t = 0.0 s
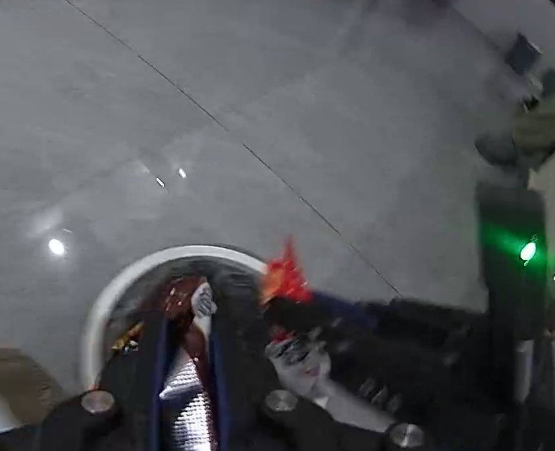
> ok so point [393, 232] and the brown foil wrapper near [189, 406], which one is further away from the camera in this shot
point [393, 232]
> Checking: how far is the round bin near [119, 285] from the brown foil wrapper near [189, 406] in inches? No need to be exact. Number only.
12
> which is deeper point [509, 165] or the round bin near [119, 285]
point [509, 165]
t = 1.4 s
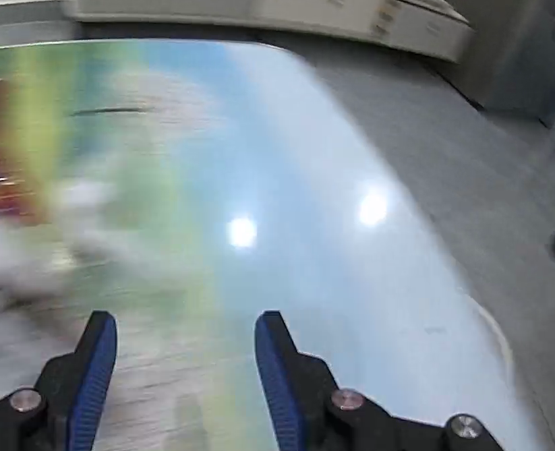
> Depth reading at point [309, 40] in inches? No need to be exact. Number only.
68
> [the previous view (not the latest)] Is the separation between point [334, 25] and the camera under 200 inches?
Yes
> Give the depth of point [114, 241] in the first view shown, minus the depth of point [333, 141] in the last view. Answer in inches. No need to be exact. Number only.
12
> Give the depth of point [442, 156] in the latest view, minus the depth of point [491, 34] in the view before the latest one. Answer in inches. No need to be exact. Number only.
-68
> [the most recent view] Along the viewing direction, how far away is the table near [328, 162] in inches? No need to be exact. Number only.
13
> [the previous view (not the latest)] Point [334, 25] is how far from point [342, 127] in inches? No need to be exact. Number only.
29
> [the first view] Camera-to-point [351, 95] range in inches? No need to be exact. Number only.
51
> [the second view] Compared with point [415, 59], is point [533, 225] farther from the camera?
No
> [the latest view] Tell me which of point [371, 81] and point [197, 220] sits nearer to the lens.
point [197, 220]
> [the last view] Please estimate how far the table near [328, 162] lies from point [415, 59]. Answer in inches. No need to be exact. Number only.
82
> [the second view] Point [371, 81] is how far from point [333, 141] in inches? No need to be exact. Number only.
56
